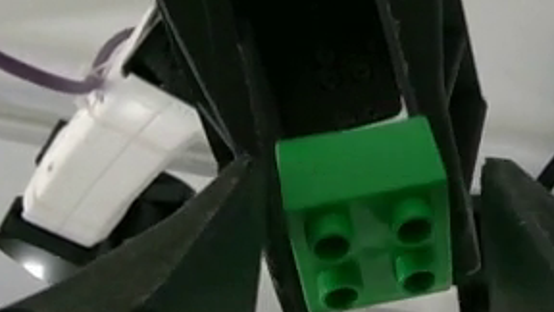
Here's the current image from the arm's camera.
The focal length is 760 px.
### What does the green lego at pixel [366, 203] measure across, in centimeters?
A grasp on the green lego at pixel [366, 203] requires a jaw opening of about 3.1 cm.

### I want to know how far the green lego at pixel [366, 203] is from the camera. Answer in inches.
From the lens, the green lego at pixel [366, 203] is about 5.7 in away.

